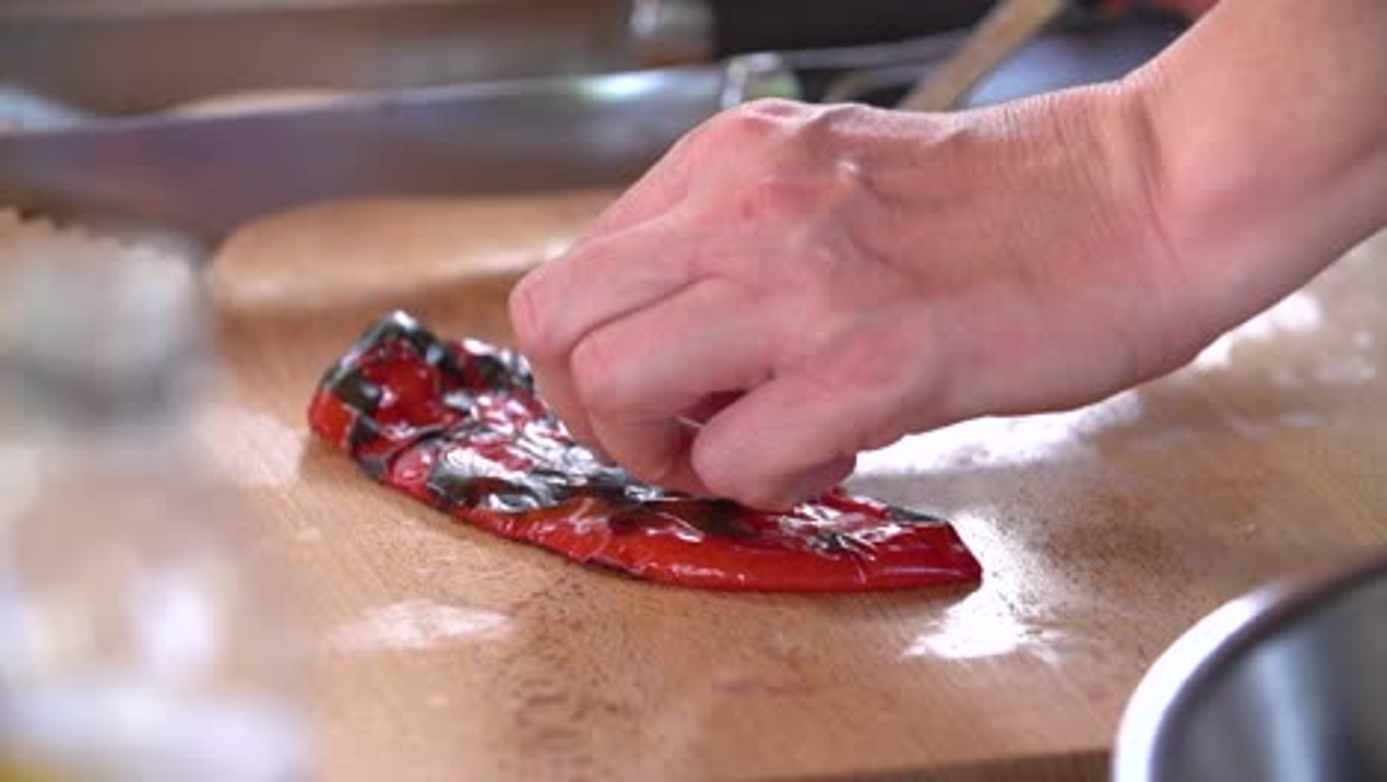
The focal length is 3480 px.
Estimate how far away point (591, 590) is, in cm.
68.0
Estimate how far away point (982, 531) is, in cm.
71.1
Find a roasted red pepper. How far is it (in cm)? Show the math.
Pixel: (582, 499)
Edges: (321, 392), (979, 576)
Apparent span = √((979 − 321)² + (576 − 392)²) = 683 px
Actual span ≈ 14.0 cm
Depth = focal length × actual span ÷ apparent span = 3480 × 14.0 ÷ 683 = 71.3 cm
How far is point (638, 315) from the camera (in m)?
0.681
